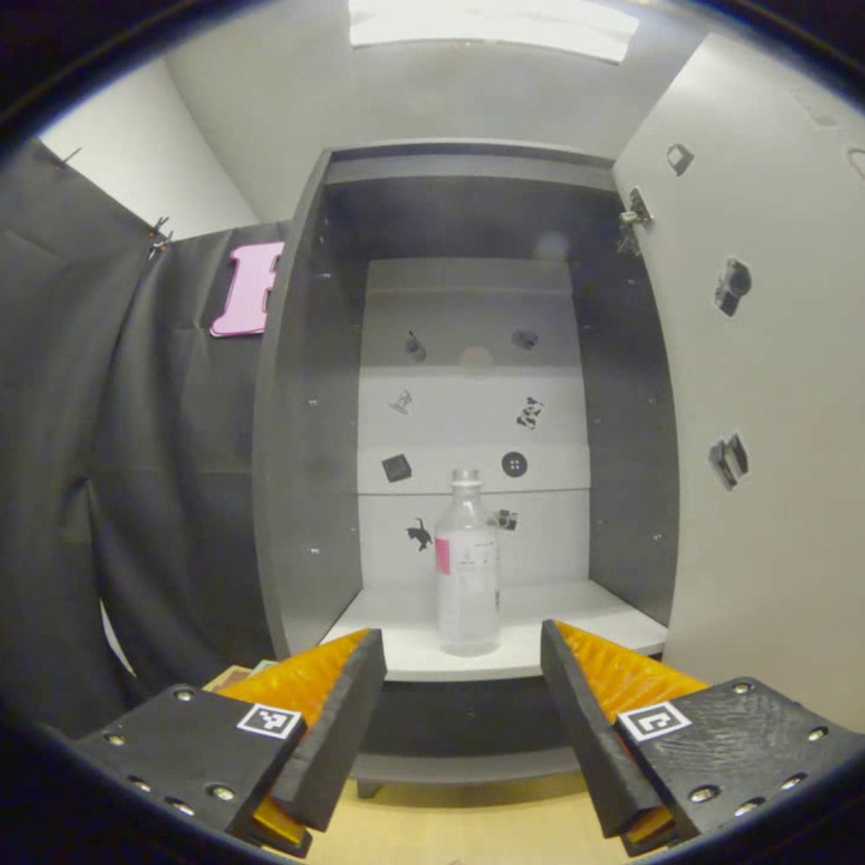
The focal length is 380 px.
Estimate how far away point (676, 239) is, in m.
0.279
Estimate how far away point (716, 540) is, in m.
0.250
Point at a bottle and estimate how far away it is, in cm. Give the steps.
Location: (461, 530)
Endpoints: (436, 563), (498, 561)
Span in pixels = sqrt((498 - 436)^2 + (563 - 561)^2) = 62 px
Actual span: about 5.5 cm
Depth = focal length * actual span / span in pixels = 380 * 5.5 / 62 = 33.7 cm
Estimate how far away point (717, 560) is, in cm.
24.3
